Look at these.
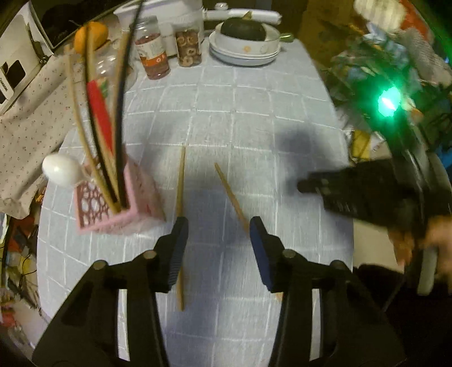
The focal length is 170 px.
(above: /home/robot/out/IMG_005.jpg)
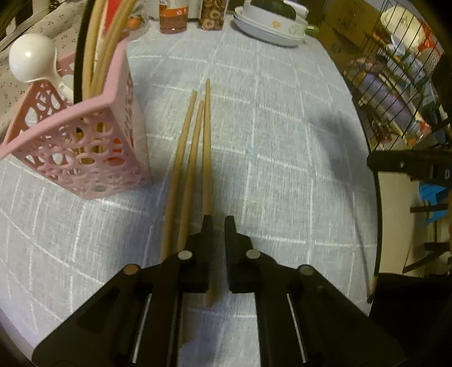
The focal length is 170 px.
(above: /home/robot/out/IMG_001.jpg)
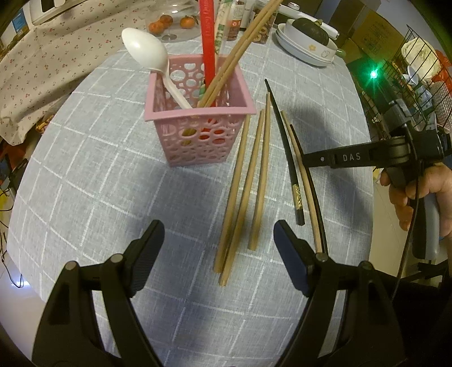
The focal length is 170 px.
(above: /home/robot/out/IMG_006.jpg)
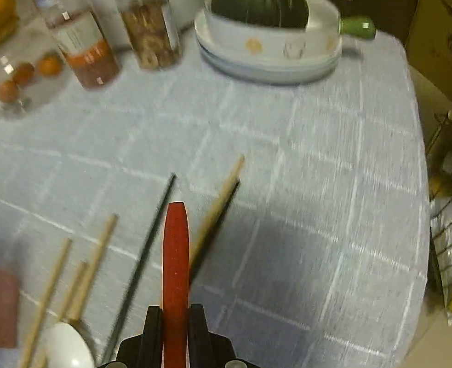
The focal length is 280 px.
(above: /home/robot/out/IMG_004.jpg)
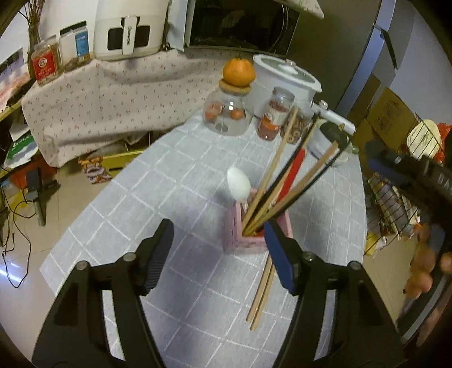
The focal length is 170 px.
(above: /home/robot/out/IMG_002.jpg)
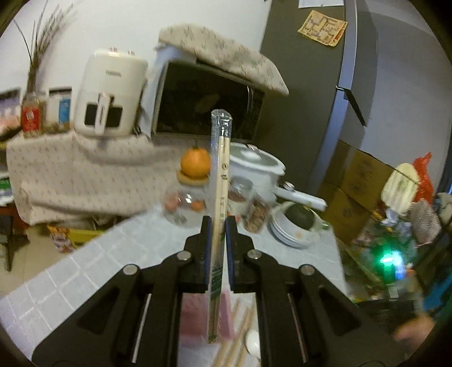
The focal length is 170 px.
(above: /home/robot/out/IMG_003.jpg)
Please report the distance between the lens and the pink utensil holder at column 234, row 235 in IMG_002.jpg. 21.2 cm or so.
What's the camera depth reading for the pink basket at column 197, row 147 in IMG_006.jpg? Depth: 16.1 cm.
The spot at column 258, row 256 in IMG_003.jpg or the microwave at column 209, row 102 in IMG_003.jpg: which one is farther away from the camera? My answer is the microwave at column 209, row 102 in IMG_003.jpg.
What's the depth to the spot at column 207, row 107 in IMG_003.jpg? Looks like 56.5 cm.
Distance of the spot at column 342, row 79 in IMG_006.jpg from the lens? Roughly 33.6 cm from the viewpoint.
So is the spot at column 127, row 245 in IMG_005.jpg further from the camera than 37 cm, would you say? no
